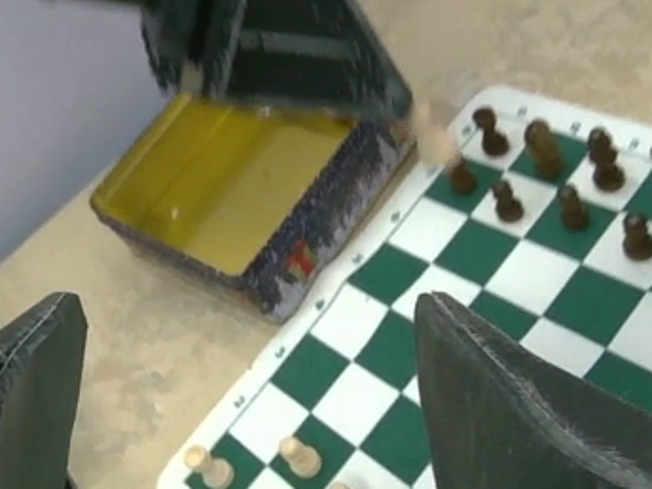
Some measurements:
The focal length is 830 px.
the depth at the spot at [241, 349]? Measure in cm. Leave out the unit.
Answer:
50.7
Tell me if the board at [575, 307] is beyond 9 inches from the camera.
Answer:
Yes.
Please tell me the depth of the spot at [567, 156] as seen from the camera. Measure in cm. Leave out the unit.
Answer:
48.9
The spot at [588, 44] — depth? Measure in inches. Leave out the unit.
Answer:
21.1
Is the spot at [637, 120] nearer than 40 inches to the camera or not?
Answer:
Yes.
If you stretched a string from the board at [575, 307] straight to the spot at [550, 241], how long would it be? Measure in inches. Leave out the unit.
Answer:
1.8
